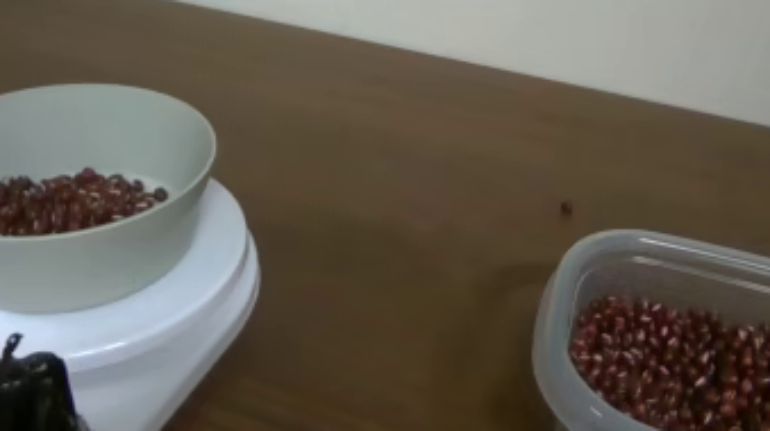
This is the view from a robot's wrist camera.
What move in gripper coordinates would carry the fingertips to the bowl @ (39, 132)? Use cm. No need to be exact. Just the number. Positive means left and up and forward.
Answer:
(19, -7, 24)
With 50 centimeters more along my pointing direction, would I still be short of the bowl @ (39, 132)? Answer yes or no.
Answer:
No
